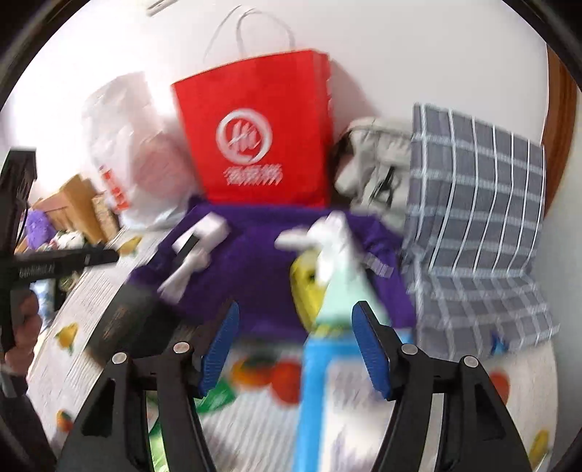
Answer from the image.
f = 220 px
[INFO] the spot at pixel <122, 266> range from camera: 0.337 m.
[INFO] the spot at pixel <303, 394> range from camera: 0.140 m.
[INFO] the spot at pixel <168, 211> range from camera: 0.377 m.
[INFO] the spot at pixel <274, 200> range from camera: 0.359 m.
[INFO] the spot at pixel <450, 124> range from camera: 0.185 m.
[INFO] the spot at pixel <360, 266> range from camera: 0.233 m.
